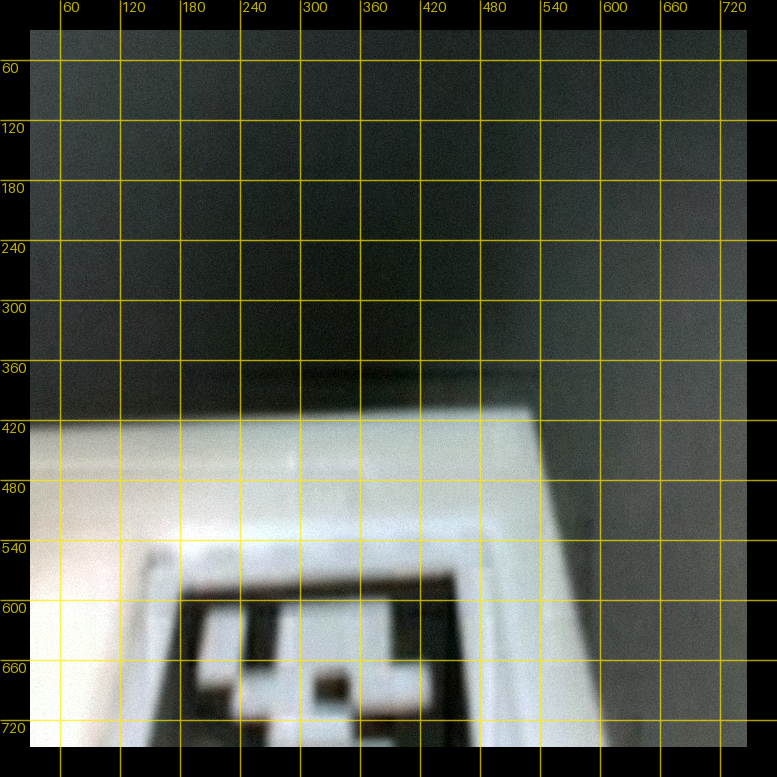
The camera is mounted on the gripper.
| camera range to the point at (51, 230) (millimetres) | 106 |
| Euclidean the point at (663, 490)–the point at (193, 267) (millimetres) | 56 |
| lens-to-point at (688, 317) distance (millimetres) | 109 |
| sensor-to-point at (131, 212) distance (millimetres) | 106 |
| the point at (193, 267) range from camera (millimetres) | 107 |
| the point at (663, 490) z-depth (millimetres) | 114 |
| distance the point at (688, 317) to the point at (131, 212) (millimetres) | 62 |
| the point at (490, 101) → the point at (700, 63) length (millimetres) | 23 |
